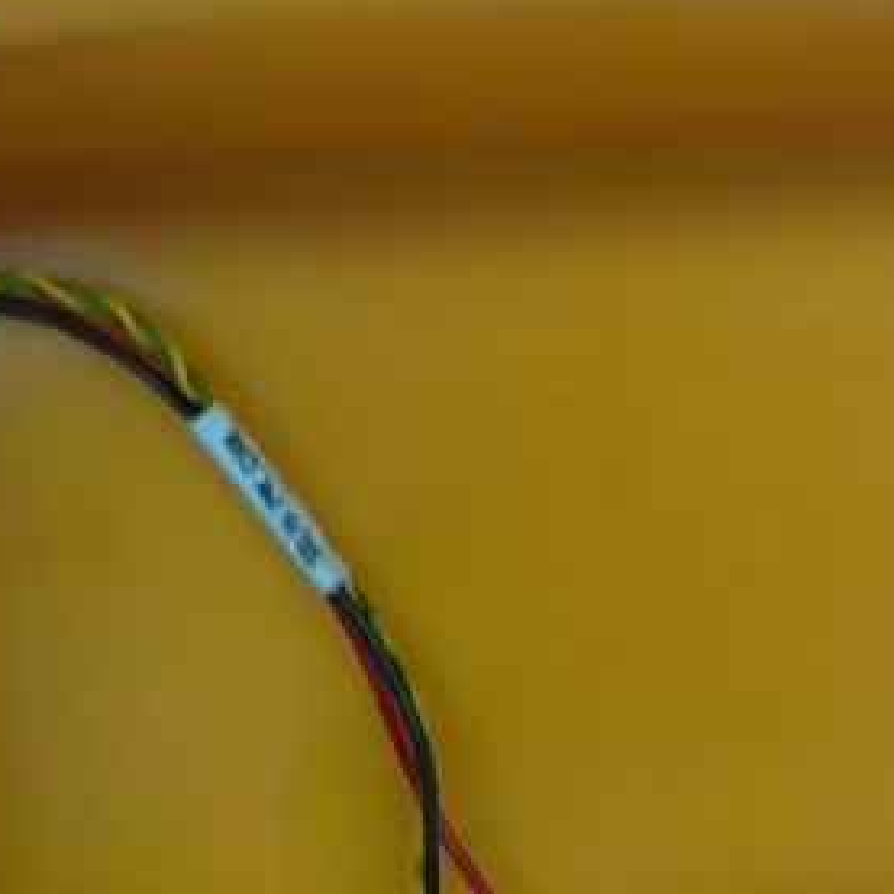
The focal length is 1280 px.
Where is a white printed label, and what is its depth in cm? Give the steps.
Position in the image: (214, 434)
Edges: (203, 415), (338, 584)
Size in pixels = sqrt((338 - 203)^2 + (584 - 415)^2) = 216 px
Real size: about 2.4 cm
Distance = focal length * real size / size in pixels = 1280 * 2.4 / 216 = 14.2 cm
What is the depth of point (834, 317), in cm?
14.0
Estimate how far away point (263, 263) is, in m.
0.139
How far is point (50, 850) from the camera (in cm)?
16.1
